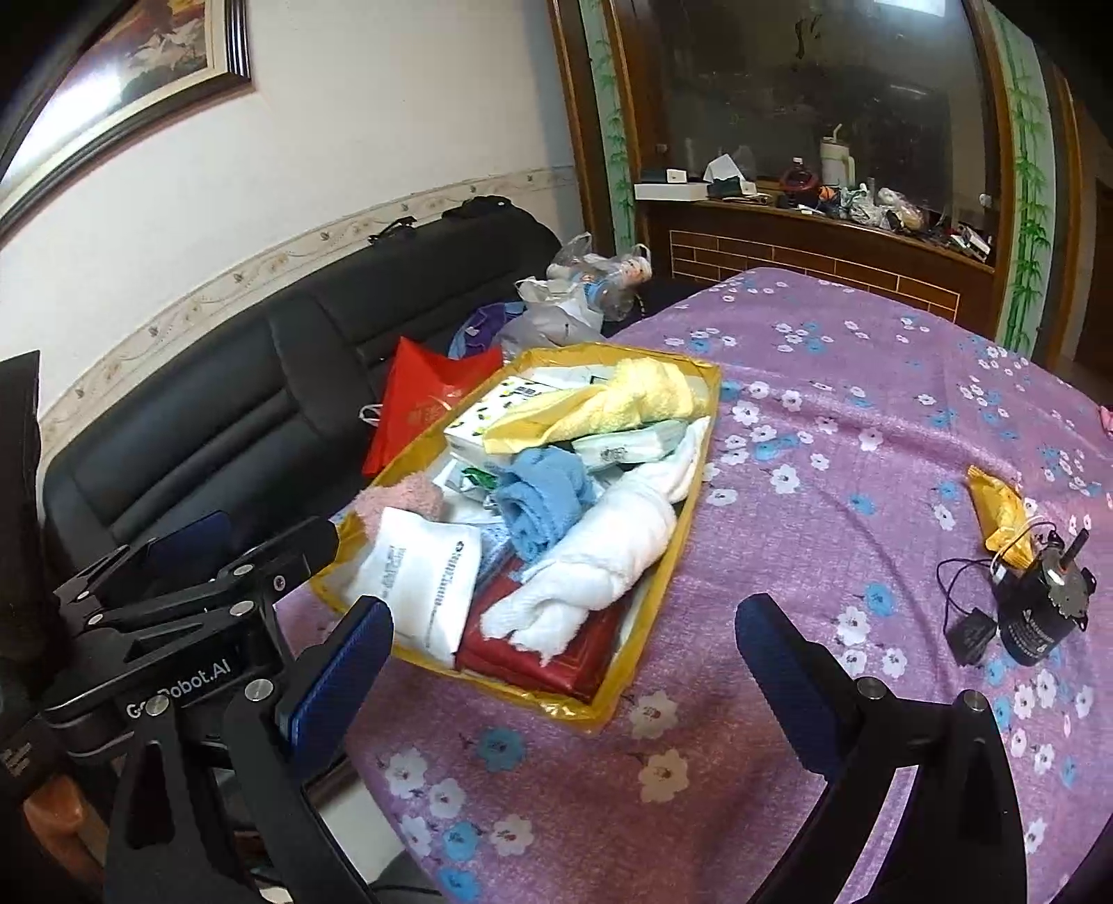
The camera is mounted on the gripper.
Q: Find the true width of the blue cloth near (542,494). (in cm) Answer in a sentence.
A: Edge to edge, the blue cloth near (542,494) spans 3.9 centimeters.
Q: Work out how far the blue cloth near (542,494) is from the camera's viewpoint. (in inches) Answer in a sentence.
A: From where the picture was taken, the blue cloth near (542,494) is about 7.4 inches away.
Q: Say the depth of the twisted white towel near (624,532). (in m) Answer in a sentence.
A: From where the picture was taken, the twisted white towel near (624,532) is about 0.180 meters away.
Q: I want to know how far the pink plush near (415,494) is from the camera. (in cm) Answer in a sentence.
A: The pink plush near (415,494) sits 25.5 centimeters from the camera.
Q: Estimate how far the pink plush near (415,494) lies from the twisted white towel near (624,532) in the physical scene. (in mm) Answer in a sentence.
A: The actual distance between the twisted white towel near (624,532) and the pink plush near (415,494) is close to 139 millimeters.
